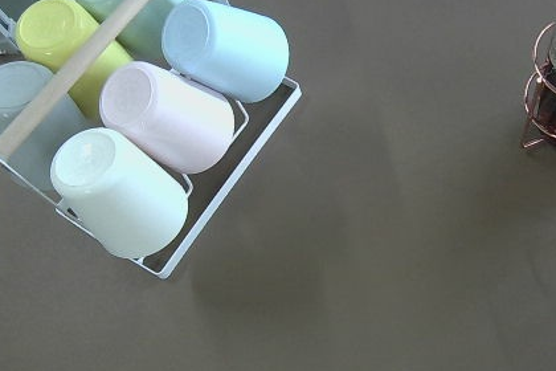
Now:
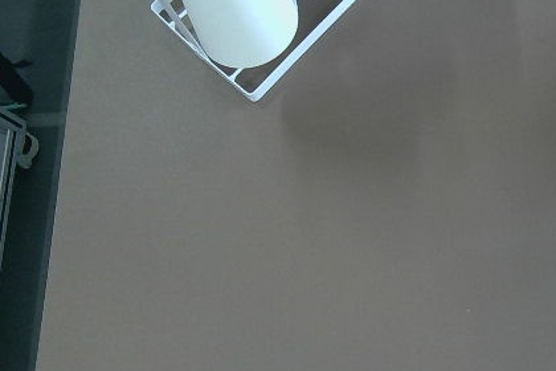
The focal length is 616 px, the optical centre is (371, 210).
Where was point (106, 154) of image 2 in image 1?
[26, 358]
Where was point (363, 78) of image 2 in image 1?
[263, 238]
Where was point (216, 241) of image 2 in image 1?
out of view
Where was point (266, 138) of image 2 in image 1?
[180, 312]
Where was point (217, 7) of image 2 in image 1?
[105, 212]
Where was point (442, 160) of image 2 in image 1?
[348, 301]
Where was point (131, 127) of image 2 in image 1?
[49, 327]
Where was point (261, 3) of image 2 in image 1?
[146, 200]
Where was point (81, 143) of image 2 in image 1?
[1, 352]
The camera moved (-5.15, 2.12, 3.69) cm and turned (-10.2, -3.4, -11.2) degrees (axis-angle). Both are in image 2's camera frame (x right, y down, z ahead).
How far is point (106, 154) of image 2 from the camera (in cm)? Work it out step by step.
Same point in image 1: (26, 358)
Lens distortion: small
Without the rotation = (26, 358) rotated by (10.2, 3.4, 11.2) degrees = (67, 181)
Shift in x = 67 - 106 = -39 px
Pixels from centre = 67 - 371 = -304 px
Depth = (focal length * move right - pixels from centre * move ahead) / shift = (616 * (-5.15) - (-304) * 3.69) / (-39) = (-3172.4 - (-1121.76)) / (-39) = -2050.64 / (-39) = 52.6 cm
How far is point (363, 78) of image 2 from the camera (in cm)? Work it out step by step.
Same point in image 1: (263, 238)
Lens distortion: small
Without the rotation = (263, 238) rotated by (10.2, 3.4, 11.2) degrees = (307, 111)
Shift in x = 307 - 363 = -56 px
Pixels from centre = 307 - 371 = -64 px
Depth = (focal length * move right - pixels from centre * move ahead) / shift = (616 * (-5.15) - (-64) * 3.69) / (-56) = (-3172.4 - (-236.16)) / (-56) = -2936.24 / (-56) = 52.4 cm
